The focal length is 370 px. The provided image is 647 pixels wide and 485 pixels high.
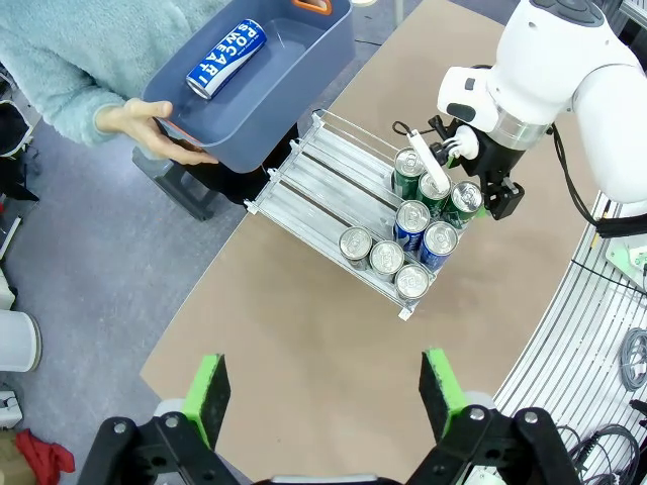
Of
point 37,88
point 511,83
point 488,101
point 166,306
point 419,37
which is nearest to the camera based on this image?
point 511,83

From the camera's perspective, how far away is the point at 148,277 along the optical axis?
5.679 ft

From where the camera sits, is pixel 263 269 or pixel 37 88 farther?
pixel 263 269

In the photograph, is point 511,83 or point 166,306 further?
point 166,306

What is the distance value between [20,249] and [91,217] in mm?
790

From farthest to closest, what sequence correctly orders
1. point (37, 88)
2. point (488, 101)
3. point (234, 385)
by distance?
point (234, 385)
point (37, 88)
point (488, 101)

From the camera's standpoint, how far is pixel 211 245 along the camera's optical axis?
67.49 inches

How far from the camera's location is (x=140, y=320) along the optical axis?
1.68m

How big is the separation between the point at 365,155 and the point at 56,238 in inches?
85.88

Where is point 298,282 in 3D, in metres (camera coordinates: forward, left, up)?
(0.682, 0.049, -0.070)

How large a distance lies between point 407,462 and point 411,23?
0.98 meters

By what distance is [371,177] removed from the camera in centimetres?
69.6

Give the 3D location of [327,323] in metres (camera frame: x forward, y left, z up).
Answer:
(0.656, -0.004, -0.144)

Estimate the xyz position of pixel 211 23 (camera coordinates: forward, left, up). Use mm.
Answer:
(464, 172, 338)

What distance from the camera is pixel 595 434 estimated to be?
23.64 inches

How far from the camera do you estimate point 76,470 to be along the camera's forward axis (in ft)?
4.97

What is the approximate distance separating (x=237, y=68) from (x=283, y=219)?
12.02 inches

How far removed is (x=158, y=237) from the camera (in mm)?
1775

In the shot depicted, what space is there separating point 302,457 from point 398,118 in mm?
702

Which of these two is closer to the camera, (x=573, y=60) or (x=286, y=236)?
(x=573, y=60)

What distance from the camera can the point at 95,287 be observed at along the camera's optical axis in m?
1.77

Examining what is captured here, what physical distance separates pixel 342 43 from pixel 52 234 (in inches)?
92.27

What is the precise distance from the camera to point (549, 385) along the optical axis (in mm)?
669
